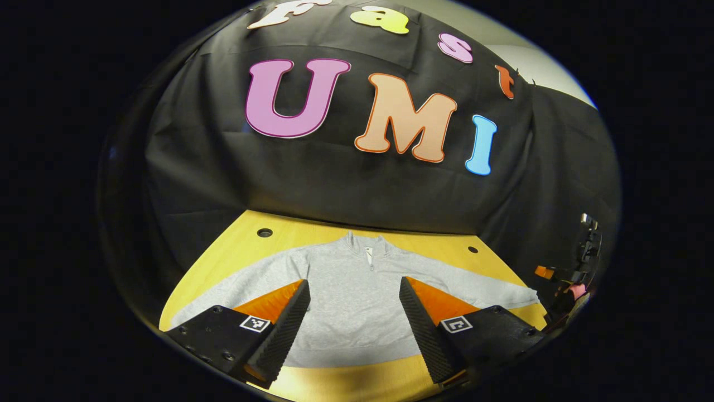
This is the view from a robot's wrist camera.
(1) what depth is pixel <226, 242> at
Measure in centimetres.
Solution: About 42.3 centimetres from the camera.
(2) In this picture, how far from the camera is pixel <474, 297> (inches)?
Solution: The depth is 14.4 inches.
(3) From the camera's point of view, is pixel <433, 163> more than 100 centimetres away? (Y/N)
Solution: N
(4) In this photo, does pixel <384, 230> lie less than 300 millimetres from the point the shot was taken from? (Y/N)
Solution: N
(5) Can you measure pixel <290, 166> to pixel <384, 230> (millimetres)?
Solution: Somewhere around 429 millimetres.
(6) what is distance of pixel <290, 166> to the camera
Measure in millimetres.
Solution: Approximately 529 millimetres.
